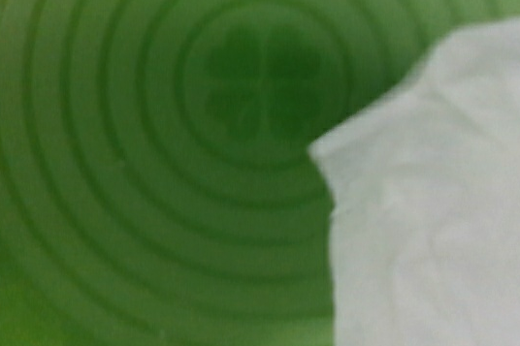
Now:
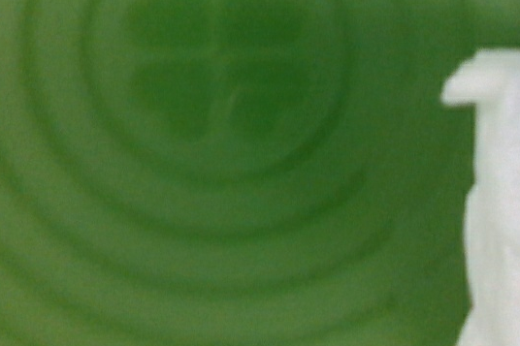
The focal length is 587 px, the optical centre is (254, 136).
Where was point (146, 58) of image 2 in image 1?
[216, 85]
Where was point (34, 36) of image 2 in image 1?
[144, 68]
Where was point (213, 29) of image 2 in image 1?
[262, 67]
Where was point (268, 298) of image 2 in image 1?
[292, 247]
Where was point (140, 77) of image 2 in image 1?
[212, 97]
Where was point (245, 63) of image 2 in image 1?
[282, 90]
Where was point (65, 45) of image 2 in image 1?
[164, 74]
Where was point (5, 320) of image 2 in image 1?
[117, 255]
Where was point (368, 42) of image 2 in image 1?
[364, 79]
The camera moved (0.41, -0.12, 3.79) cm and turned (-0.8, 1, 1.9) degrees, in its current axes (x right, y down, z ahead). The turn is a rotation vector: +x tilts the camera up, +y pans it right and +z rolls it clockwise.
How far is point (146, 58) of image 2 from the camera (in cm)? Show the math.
Same point in image 1: (216, 85)
Lens distortion: small
With the camera's turn undone = (216, 85) rotated by (0.8, -1, -1.9) degrees = (204, 78)
Disparity in x = 204 − 146 = 58 px
Pixels from centre = 204 − 254 = -50 px
Depth = (focal length × move right − pixels from centre × move ahead) / disparity = (587 × 0.41 − (-50) × 3.79) / 58 = (240.67 − (-189.5)) / 58 = 430.17 / 58 = 7.4 cm
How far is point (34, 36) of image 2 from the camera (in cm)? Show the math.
Same point in image 1: (144, 68)
Lens distortion: small
With the camera's turn undone = (144, 68) rotated by (0.8, -1, -1.9) degrees = (131, 63)
Disparity in x = 131 − 34 = 97 px
Pixels from centre = 131 − 254 = -123 px
Depth = (focal length × move right − pixels from centre × move ahead) / disparity = (587 × 0.41 − (-123) × 3.79) / 97 = (240.67 − (-466.17)) / 97 = 706.84 / 97 = 7.3 cm
